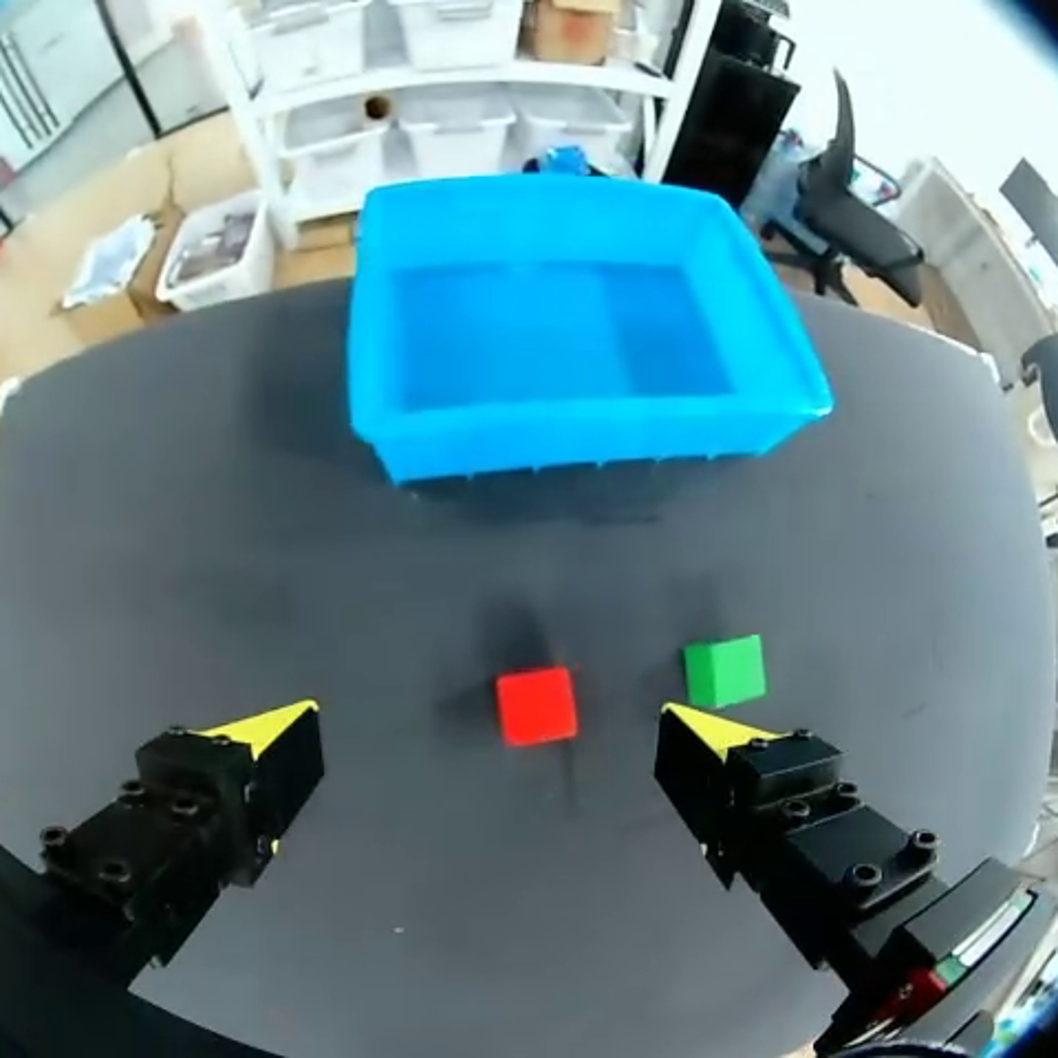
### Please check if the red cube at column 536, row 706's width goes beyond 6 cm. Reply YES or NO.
NO

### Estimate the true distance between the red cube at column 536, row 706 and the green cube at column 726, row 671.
9 cm

